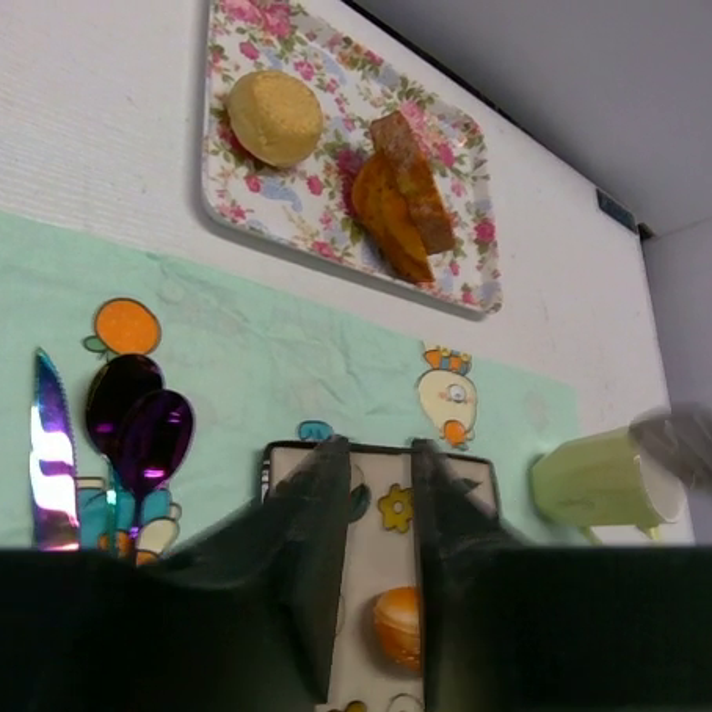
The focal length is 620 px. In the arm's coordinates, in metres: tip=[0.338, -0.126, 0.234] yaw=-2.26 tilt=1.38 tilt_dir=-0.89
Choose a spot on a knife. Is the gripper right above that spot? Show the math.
Knife: pixel (54, 463)
Where the gripper would land: (71, 545)
Offset right in the picture: about -0.016 m
Offset up in the picture: about 0.038 m
Picture right, in the arm's axes = (cos(yaw), sin(yaw)) = (cos(-2.26), sin(-2.26)) = (-0.636, -0.772)
Picture up, in the arm's axes = (-sin(yaw), cos(yaw)) = (0.772, -0.636)
Move = offset right * picture right + offset up * picture up = -0.016 * (-0.636, -0.772) + 0.038 * (0.772, -0.636) = (0.040, -0.012) m
Goal = tip + move = (0.338, -0.126) + (0.040, -0.012) = (0.378, -0.138) m
Distance to move = sqrt(0.040^2 + (-0.012)^2) = 0.042 m
Lined up (within 0.02 m)? 0.042 >= 0.02, so no
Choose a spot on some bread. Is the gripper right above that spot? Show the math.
Bread: pixel (399, 624)
Where the gripper would land: (71, 545)
Offset right in the picture: about 0.180 m
Offset up in the picture: about -0.031 m
Picture right, in the arm's axes = (cos(yaw), sin(yaw)) = (cos(-2.26), sin(-2.26)) = (-0.636, -0.772)
Picture up, in the arm's axes = (-sin(yaw), cos(yaw)) = (0.772, -0.636)
Move = offset right * picture right + offset up * picture up = 0.180 * (-0.636, -0.772) + (-0.031) * (0.772, -0.636) = (-0.138, -0.119) m
Goal = tip + move = (0.338, -0.126) + (-0.138, -0.119) = (0.200, -0.245) m
Distance to move = sqrt((-0.138)^2 + (-0.119)^2) = 0.182 m
Lined up (within 0.02 m)? 0.182 >= 0.02, so no
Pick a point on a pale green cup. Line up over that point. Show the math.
Pale green cup: pixel (595, 479)
Where the gripper would land: (71, 545)
Offset right in the picture: about 0.358 m
Offset up in the picture: about 0.083 m
Picture right, in the arm's axes = (cos(yaw), sin(yaw)) = (cos(-2.26), sin(-2.26)) = (-0.636, -0.772)
Picture up, in the arm's axes = (-sin(yaw), cos(yaw)) = (0.772, -0.636)
Move = offset right * picture right + offset up * picture up = 0.358 * (-0.636, -0.772) + 0.083 * (0.772, -0.636) = (-0.164, -0.329) m
Goal = tip + move = (0.338, -0.126) + (-0.164, -0.329) = (0.174, -0.455) m
Distance to move = sqrt((-0.164)^2 + (-0.329)^2) = 0.368 m
Already lined up (within 0.02 m)? 0.368 >= 0.02, so no
